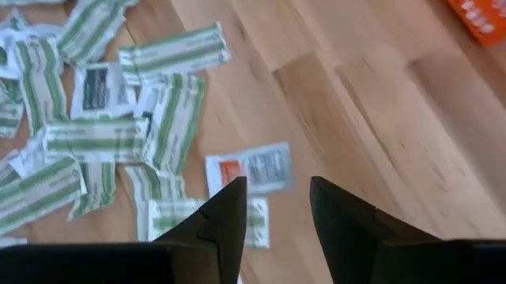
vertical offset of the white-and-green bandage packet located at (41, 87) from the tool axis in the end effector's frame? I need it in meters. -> up by 0.024
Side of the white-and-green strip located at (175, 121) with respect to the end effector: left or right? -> left
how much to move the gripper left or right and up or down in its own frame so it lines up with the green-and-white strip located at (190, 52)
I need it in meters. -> left by 0.066; up by 0.051
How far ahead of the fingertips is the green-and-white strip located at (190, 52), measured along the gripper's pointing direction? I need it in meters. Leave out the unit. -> 0.124
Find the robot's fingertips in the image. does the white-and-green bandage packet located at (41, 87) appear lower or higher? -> higher
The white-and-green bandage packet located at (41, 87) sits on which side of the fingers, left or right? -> left
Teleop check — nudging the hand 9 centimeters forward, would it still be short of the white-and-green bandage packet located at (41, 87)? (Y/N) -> Y
